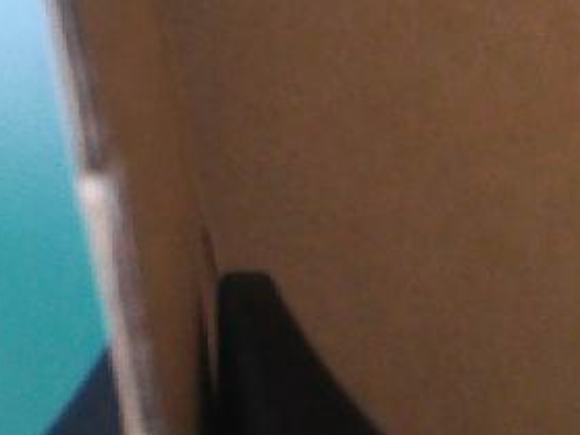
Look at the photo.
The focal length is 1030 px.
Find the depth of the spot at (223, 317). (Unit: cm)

10.6 centimetres

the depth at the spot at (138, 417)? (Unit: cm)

8.7 centimetres

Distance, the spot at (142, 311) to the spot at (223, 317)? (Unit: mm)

15 millimetres

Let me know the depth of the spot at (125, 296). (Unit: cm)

9.2 centimetres

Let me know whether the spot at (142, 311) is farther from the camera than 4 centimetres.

yes

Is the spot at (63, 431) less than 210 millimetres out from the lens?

yes

